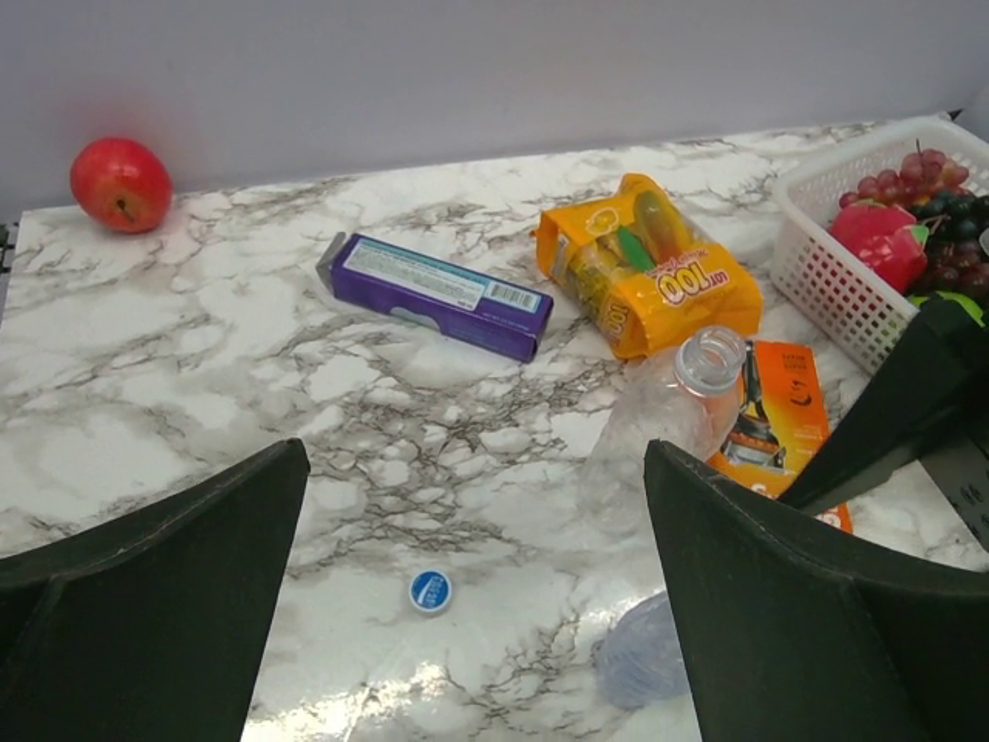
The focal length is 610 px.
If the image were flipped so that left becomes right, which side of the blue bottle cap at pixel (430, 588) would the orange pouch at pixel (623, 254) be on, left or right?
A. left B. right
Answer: A. left
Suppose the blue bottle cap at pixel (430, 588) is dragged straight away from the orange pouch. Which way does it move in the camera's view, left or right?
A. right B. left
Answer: B. left
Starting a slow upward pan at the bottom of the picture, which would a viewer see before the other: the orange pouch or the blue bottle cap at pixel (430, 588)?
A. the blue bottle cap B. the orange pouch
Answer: A. the blue bottle cap
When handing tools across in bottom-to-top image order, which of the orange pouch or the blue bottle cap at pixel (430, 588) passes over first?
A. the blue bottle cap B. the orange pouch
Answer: A. the blue bottle cap
